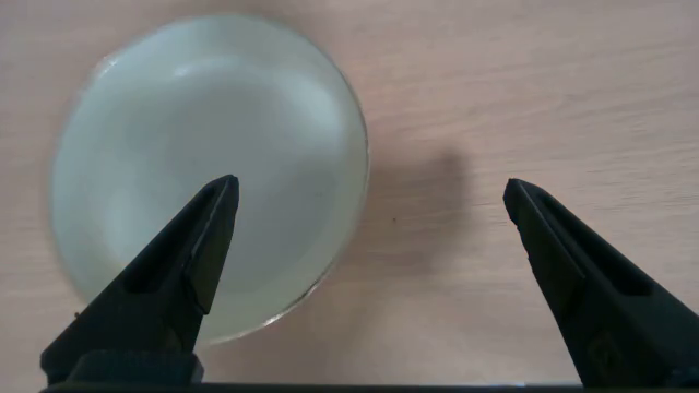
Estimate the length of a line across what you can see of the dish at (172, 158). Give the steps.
Physical span ≈ 14.6 cm
Endpoints: (68, 122), (355, 223)
Apparent span = √((355 − 68)² + (223 − 122)²) = 304 px
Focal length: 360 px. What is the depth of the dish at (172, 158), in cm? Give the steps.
Depth = focal length × physical span ÷ apparent span = 360 × 14.6 ÷ 304 = 17.3 cm
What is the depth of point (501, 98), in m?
0.168
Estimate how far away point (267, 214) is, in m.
0.164
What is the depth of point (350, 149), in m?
0.168
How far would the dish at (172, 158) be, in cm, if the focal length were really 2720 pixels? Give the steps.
Depth = focal length × physical span ÷ apparent span = 2720 × 14.6 ÷ 304 = 130.6 cm
